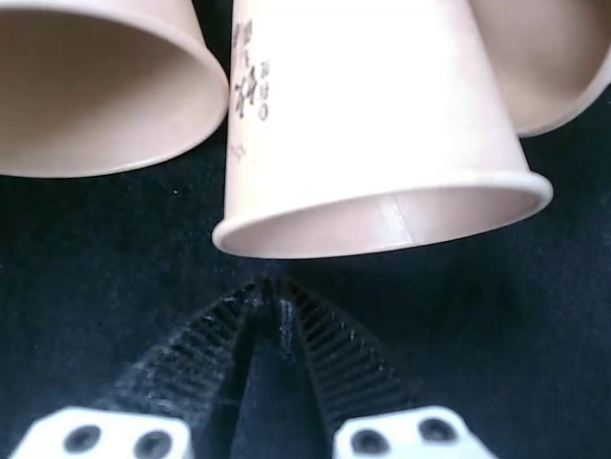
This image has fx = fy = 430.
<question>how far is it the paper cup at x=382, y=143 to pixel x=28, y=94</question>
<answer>About 5.0 inches.</answer>
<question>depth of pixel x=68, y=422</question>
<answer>About 3.0 inches.</answer>
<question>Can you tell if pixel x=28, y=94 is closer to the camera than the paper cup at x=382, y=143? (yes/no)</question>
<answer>No.</answer>
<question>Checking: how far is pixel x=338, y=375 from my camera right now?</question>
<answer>About 3.7 inches.</answer>
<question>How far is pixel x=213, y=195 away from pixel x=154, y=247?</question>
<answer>About 1.1 inches.</answer>
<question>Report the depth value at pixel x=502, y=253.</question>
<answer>About 6.5 inches.</answer>
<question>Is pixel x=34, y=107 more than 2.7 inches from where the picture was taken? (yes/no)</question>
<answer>Yes.</answer>
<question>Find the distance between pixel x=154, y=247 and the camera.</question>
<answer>About 6.2 inches.</answer>
